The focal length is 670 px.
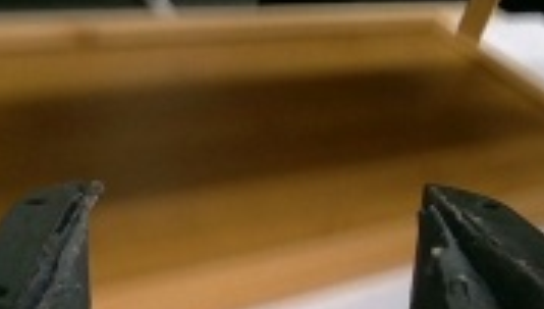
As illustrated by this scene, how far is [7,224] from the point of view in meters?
0.086

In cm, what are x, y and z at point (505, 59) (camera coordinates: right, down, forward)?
(16.8, -6.8, 50.9)

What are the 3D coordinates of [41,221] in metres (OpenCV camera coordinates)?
(-0.031, 0.009, 0.087)

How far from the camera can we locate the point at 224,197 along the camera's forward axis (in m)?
0.297

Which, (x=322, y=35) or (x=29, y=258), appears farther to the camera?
(x=322, y=35)

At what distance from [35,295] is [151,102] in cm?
27.9

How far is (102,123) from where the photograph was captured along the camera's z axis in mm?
319

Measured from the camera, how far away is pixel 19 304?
68 mm

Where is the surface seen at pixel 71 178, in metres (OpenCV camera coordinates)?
(-0.087, 0.011, 0.280)

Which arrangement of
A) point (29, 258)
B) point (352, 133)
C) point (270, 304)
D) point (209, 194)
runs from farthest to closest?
point (352, 133)
point (209, 194)
point (270, 304)
point (29, 258)

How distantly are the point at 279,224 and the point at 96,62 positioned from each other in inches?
5.91

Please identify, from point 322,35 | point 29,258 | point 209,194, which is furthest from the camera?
point 322,35

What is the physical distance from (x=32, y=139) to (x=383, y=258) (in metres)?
0.165

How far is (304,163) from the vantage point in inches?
13.20

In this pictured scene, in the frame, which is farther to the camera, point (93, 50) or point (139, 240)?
point (93, 50)

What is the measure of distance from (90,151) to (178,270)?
83mm

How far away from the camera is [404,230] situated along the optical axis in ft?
0.989

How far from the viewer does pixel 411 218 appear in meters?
0.315

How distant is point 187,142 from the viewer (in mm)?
325

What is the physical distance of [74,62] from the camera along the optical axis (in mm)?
360

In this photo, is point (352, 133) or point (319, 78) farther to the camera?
point (319, 78)

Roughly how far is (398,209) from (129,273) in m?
0.139
